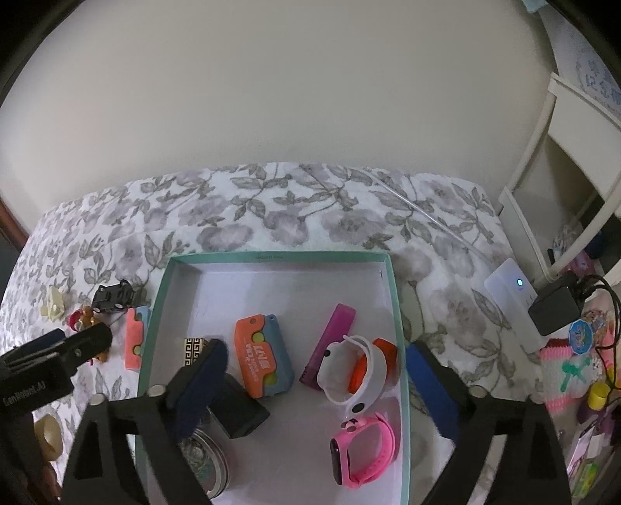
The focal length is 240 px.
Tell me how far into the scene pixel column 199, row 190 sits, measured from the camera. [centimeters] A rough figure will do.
About 32 centimeters
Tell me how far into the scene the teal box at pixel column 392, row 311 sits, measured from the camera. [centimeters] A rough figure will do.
About 20 centimeters
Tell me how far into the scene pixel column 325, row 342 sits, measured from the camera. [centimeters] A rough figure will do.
About 20 centimeters
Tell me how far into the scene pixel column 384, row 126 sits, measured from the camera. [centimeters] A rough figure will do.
About 30 centimeters
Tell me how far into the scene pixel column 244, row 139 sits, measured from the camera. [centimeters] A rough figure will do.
About 32 centimeters
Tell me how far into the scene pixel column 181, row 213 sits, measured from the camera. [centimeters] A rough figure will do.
About 30 centimeters
